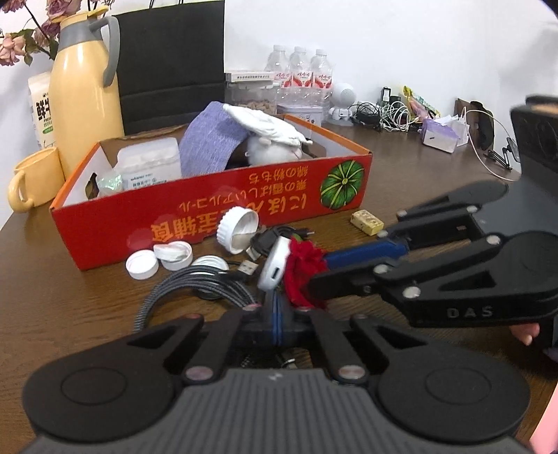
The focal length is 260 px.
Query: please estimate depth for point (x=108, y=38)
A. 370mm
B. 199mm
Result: A. 370mm
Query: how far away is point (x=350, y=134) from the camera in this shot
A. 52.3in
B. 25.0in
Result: B. 25.0in
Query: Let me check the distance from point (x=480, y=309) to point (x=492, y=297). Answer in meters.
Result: 0.009m
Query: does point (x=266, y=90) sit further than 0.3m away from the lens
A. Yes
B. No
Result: A. Yes
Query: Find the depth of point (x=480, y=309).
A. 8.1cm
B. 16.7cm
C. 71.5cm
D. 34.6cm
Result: A. 8.1cm
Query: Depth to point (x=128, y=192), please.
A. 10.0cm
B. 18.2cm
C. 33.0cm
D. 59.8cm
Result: B. 18.2cm
